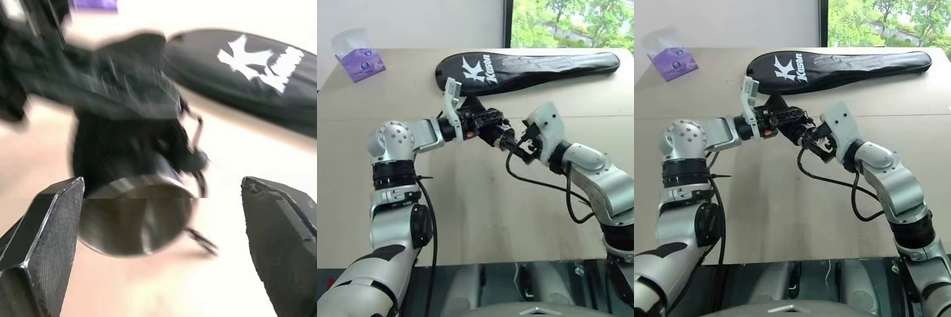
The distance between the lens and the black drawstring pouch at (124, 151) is 13 centimeters.
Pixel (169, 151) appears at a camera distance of 14 centimeters.
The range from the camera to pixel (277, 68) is 34 centimeters.
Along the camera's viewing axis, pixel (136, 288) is 17 centimeters out.
